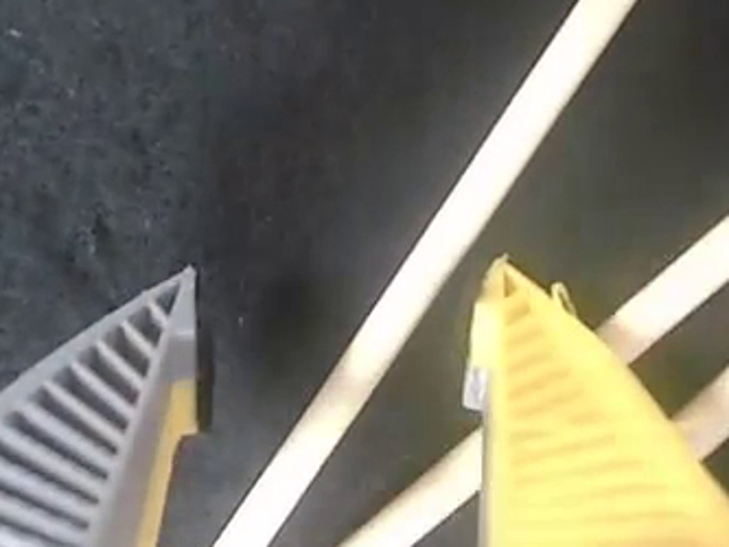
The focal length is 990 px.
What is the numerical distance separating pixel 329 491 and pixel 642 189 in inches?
2.30

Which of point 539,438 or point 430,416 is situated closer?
point 539,438

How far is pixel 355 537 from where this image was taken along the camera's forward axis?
0.463 feet

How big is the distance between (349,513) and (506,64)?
0.064 meters

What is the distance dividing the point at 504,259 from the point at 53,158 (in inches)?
2.57

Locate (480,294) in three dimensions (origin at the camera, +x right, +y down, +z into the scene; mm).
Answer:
(15, 3, 133)

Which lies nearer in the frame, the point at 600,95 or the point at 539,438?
the point at 539,438

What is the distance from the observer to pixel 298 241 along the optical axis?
13.6 cm

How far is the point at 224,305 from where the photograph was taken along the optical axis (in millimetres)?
139

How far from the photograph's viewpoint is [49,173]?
0.463 ft

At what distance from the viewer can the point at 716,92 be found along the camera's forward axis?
126 millimetres

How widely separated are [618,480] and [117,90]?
85mm

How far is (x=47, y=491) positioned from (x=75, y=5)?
75mm

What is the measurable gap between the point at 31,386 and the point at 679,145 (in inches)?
3.26

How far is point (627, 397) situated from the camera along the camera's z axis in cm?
10.6

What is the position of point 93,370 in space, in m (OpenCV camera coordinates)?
(-0.030, 0.011, 0.109)

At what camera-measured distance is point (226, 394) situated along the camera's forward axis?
141 millimetres

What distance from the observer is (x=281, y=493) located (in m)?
0.142

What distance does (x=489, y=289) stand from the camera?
5.09 inches

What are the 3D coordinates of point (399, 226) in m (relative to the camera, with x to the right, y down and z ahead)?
(0.005, -0.006, 0.134)
